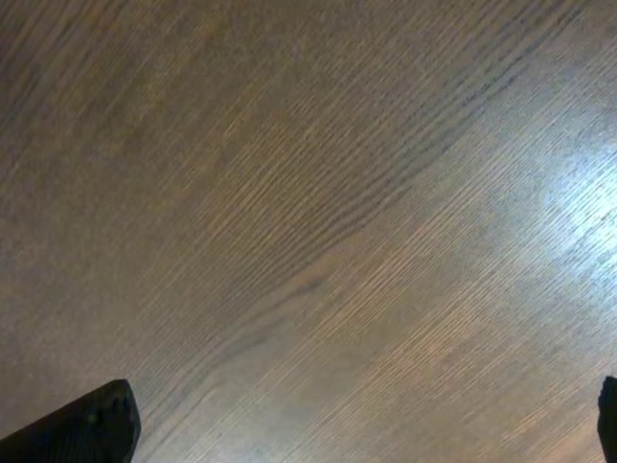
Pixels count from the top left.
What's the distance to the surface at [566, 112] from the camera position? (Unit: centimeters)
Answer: 24.1 cm.
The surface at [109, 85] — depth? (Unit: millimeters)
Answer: 251 mm.
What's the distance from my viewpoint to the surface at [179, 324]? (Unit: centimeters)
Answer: 29.6 cm.
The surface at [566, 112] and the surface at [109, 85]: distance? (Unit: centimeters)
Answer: 24.6 cm.
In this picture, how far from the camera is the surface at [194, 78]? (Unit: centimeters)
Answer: 24.7 cm.
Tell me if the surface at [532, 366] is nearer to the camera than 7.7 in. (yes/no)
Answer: No.
